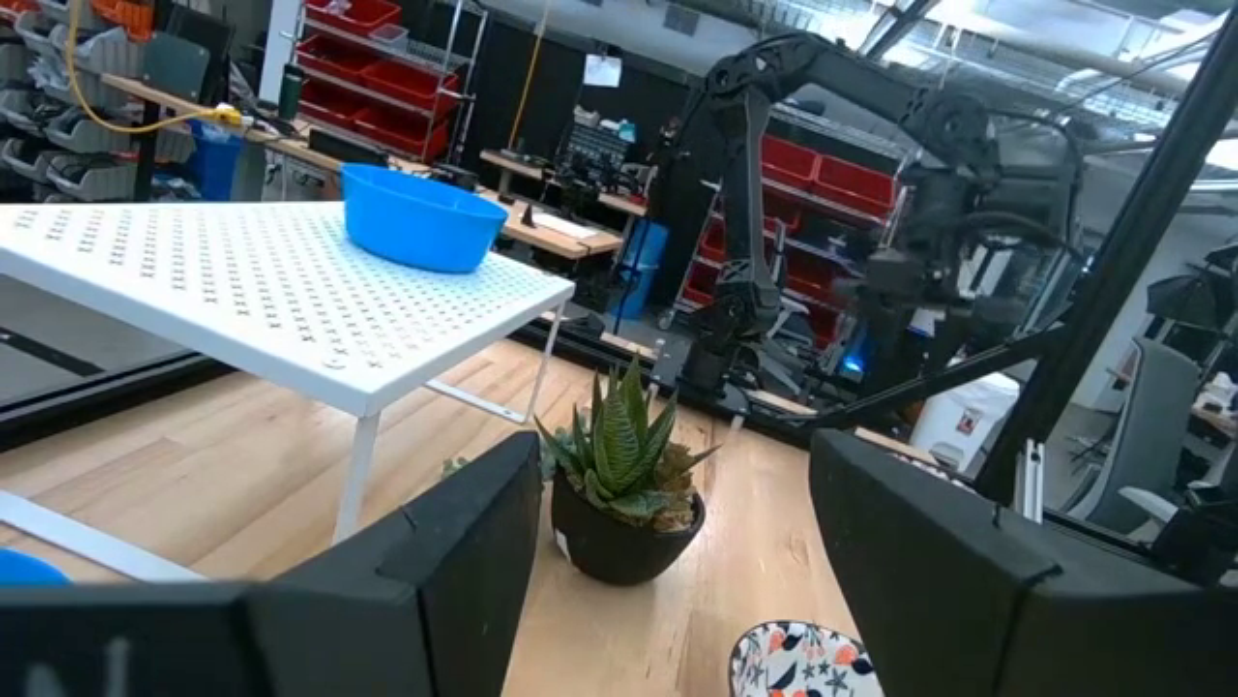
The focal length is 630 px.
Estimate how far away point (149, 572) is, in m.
0.296
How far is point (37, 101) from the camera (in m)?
2.376
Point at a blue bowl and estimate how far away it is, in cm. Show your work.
Pixel: (418, 221)
Edge pixels: (345, 203), (491, 242)
Span in the image = √((491 - 345)² + (242 - 203)²) = 151 px
True span ≈ 9.9 cm
Depth = focal length · true span / span in the image = 630 · 9.9 / 151 = 41.3 cm
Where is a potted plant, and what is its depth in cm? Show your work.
Pixel: (625, 500)
Edge pixels: (573, 411), (678, 555)
Span in the image = √((678 - 573)² + (555 - 411)²) = 178 px
True span ≈ 10.9 cm
Depth = focal length · true span / span in the image = 630 · 10.9 / 178 = 38.6 cm
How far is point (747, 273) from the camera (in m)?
0.724
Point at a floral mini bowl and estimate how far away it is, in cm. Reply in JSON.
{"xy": [797, 659], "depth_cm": 32.5}
